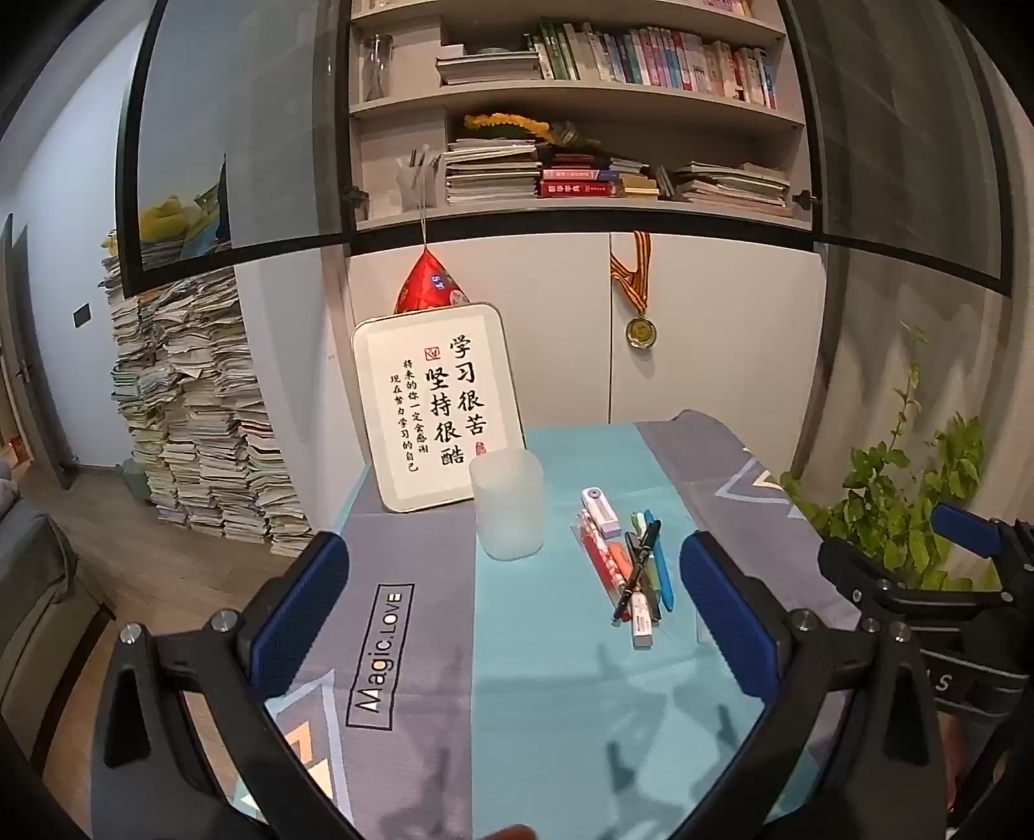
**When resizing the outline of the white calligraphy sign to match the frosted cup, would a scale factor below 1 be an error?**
No

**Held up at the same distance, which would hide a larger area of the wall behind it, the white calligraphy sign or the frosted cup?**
The white calligraphy sign

